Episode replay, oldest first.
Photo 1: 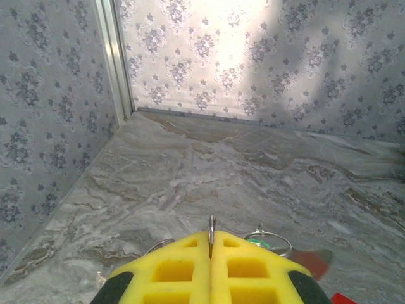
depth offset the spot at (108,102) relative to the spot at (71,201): 7.2 inches.
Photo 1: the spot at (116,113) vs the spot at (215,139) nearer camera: The spot at (215,139).
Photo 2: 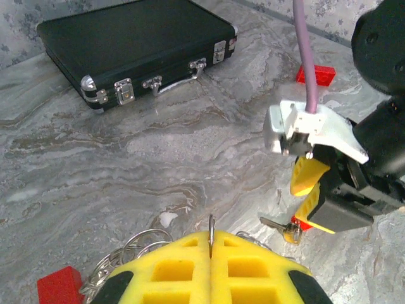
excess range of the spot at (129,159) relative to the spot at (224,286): 11.3 inches.
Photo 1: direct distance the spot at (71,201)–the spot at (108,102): 10.6 inches.
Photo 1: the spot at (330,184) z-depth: 17.6 inches.
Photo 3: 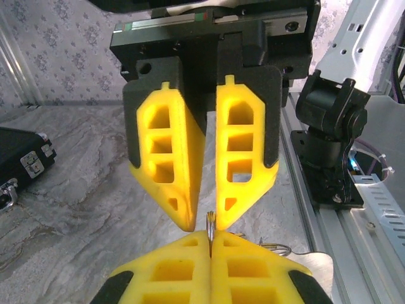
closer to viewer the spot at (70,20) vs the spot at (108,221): The spot at (108,221).
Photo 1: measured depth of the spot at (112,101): 23.8 inches.
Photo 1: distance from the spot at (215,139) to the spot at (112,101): 10.7 inches.
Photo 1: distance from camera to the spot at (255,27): 19.3 inches.
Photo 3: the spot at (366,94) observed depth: 12.6 inches.
